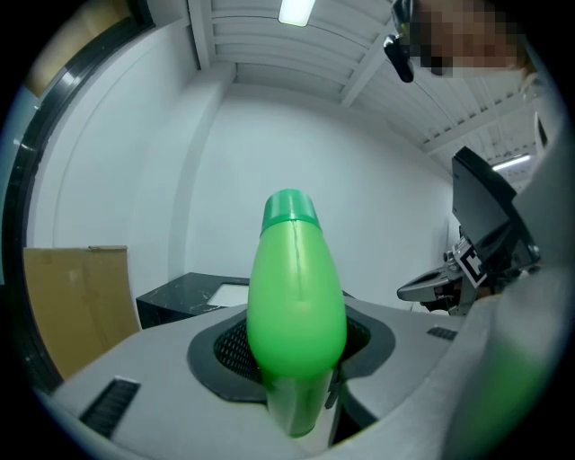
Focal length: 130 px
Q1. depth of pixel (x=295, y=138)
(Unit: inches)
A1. 39.6 inches.

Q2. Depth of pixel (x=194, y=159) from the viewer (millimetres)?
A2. 763 millimetres.

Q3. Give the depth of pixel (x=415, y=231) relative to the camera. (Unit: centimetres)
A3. 126.5 centimetres.

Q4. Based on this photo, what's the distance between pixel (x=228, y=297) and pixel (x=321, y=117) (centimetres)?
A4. 162.2 centimetres.

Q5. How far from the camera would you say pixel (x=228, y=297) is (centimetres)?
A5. 58.3 centimetres.

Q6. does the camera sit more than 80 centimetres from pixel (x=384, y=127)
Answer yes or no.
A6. Yes.

